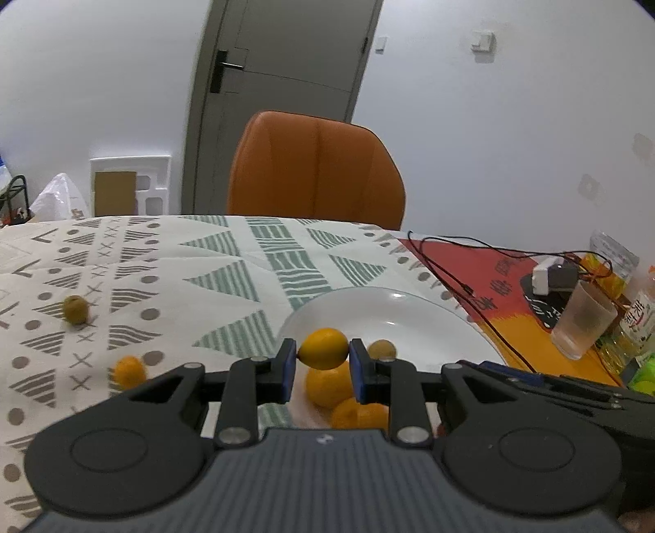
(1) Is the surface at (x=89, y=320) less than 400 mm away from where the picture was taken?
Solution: yes
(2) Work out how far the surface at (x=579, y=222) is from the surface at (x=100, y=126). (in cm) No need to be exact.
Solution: From the surface at (x=579, y=222) to the surface at (x=100, y=126) it is 193 cm.
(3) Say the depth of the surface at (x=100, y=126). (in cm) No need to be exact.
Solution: The camera is separated from the surface at (x=100, y=126) by 107 cm.
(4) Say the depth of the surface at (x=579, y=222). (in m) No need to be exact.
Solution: The surface at (x=579, y=222) is at a depth of 0.56 m.
